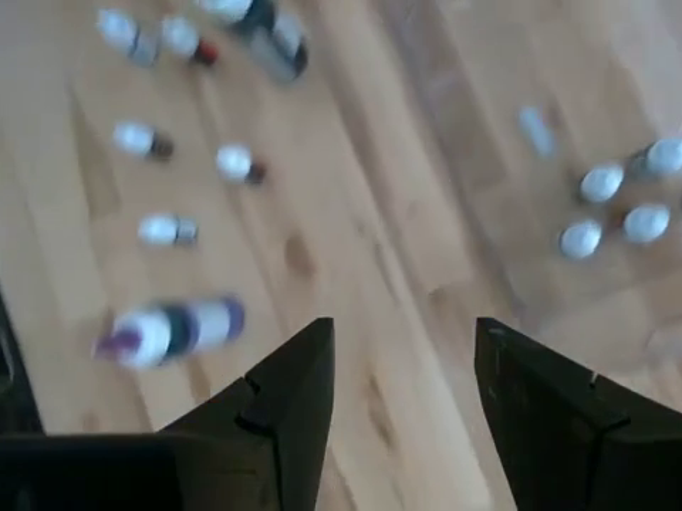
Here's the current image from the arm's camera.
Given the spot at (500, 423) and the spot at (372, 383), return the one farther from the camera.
The spot at (372, 383).
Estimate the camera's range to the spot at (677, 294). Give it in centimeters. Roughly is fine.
27 centimetres.
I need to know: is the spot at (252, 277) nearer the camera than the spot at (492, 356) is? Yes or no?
No.
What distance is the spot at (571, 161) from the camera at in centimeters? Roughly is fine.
28 centimetres.
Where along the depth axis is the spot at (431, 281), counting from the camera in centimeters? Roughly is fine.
30 centimetres.
